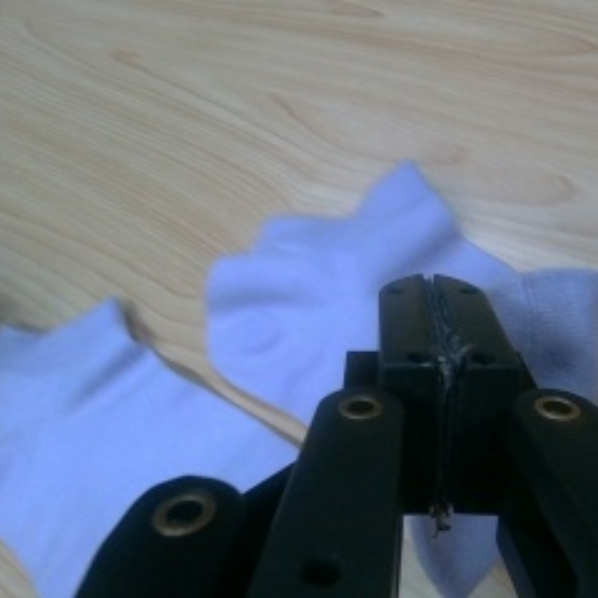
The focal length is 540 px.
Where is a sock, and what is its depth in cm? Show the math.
Pixel: (78, 424)
Endpoints: (16, 554), (165, 370)
Size in the image = √((165 - 16)² + (554 - 370)²) = 237 px
Physical size ≈ 8.0 cm
Distance = focal length × physical size / size in the image = 540 × 8.0 / 237 = 18.2 cm
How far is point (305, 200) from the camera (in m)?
0.22
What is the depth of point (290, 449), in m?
0.17
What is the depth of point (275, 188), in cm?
22.4
